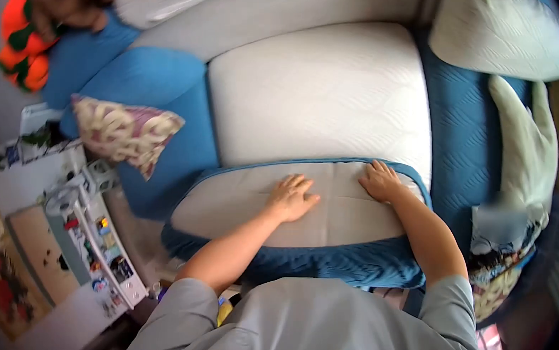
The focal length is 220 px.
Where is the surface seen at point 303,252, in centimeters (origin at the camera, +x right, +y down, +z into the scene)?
(5.1, 15.4, 41.8)

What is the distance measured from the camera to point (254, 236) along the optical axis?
392 millimetres

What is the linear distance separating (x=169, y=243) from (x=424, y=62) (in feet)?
3.368

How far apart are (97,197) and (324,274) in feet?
8.833

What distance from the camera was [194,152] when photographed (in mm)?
844

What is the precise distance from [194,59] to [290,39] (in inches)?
13.74

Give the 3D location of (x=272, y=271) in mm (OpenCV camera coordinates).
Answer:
(-12, 211, 450)

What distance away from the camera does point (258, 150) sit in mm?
730

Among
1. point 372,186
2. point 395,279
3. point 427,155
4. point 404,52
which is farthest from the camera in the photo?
point 427,155

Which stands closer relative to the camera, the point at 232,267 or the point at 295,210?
the point at 232,267

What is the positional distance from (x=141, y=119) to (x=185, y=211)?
40.4cm

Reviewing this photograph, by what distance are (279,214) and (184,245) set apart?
0.305 meters

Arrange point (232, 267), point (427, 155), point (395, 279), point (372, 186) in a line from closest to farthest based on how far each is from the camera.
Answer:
point (232, 267) → point (395, 279) → point (372, 186) → point (427, 155)

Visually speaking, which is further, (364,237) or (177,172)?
(177,172)

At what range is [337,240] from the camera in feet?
1.355

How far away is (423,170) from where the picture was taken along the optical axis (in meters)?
0.667

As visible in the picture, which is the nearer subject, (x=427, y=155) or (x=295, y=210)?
(x=295, y=210)

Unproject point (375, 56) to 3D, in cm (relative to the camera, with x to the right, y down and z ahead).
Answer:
(32.2, -37.7, 59.0)

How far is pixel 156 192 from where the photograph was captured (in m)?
0.962

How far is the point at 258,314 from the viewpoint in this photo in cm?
23.4

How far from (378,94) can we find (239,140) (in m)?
0.498

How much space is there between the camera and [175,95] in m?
0.738

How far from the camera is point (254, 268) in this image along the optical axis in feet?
1.526
